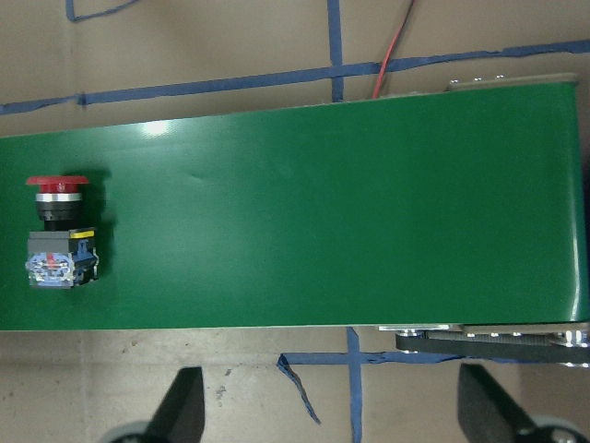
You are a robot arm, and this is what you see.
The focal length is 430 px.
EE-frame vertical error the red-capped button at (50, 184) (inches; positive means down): -2.8
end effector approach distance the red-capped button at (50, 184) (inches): 5.9
